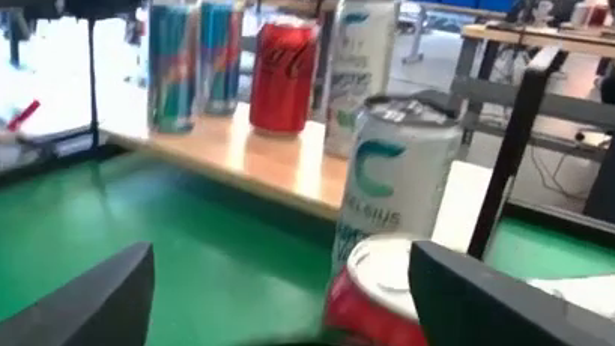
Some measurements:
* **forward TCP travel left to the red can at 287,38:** 43 centimetres
